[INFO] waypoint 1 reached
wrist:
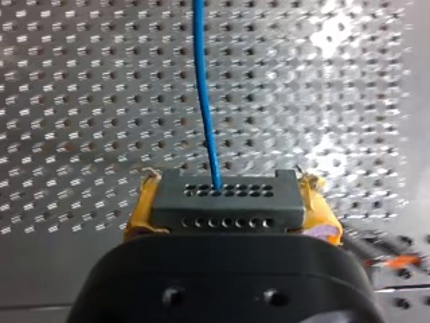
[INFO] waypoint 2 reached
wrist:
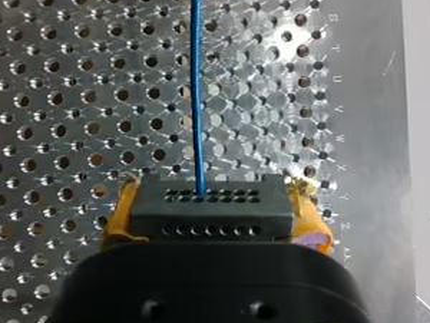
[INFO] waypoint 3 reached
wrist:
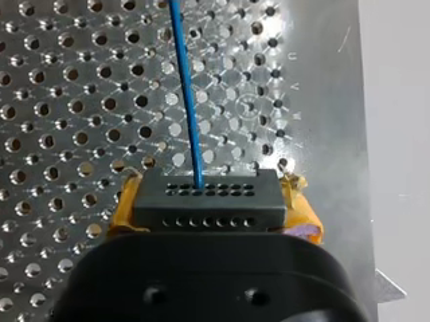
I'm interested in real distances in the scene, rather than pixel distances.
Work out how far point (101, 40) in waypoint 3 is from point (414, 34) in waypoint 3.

Estimated: 0.233m.

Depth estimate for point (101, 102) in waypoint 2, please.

It's roughly 0.283m from the lens.

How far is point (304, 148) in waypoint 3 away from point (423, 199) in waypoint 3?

Approximately 0.120m.

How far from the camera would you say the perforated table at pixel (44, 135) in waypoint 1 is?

I'd say 0.369m.

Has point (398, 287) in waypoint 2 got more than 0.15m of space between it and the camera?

Yes.

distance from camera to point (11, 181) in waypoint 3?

0.259m, roughly.

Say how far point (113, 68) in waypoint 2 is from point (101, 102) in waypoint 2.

roughly 0.024m

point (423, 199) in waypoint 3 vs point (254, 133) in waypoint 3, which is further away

That would be point (423, 199) in waypoint 3.

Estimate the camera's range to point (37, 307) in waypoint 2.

Approximately 0.282m.

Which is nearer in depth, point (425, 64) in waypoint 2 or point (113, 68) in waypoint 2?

Point (113, 68) in waypoint 2 is closer to the camera.

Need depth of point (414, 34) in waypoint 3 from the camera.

0.315m or so.

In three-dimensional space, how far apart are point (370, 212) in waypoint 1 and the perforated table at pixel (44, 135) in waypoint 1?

Approximately 0.310m.

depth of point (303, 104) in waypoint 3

Close to 0.286m.

